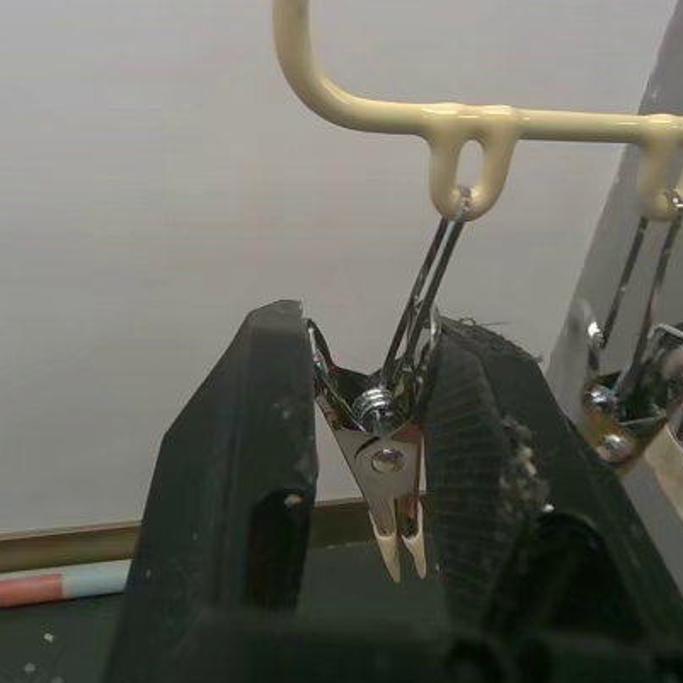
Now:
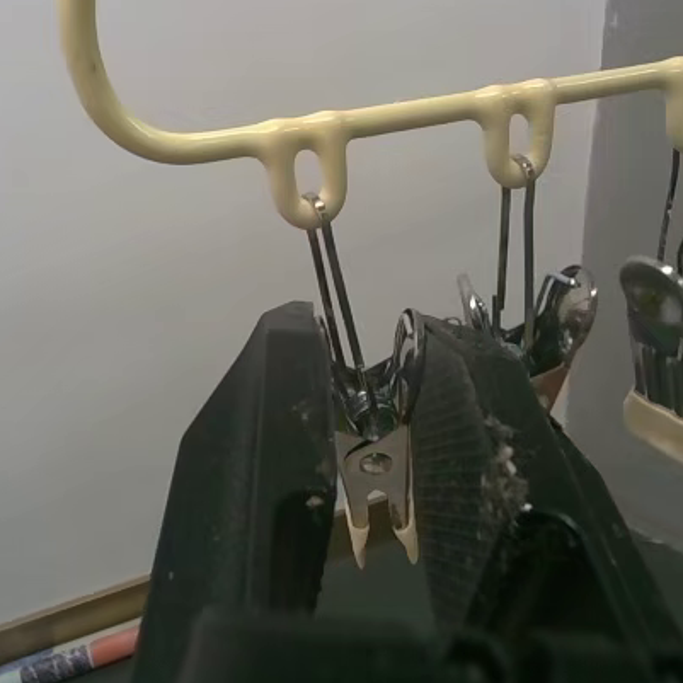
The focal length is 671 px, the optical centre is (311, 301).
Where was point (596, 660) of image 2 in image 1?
on the gripper
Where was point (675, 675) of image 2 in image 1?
on the gripper
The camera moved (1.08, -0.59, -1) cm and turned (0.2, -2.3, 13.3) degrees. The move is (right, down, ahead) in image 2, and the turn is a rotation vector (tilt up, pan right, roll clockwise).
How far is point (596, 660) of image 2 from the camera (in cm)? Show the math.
In image 1: it moves with the camera, so can't triangulate
Depth by eye: about 5.0 cm
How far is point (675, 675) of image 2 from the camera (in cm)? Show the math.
In image 1: it moves with the camera, so can't triangulate
Depth by eye: about 4.9 cm
